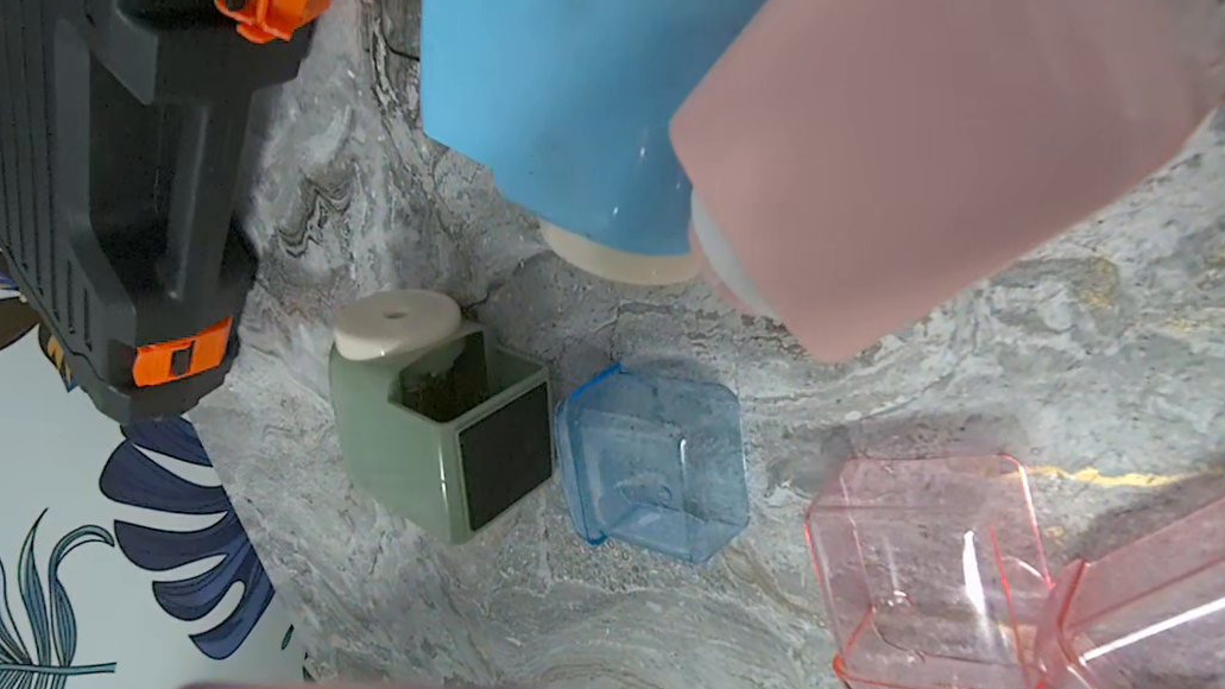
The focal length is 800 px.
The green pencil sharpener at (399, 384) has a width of 3.5 inches.
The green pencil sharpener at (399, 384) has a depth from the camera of 11.3 inches.
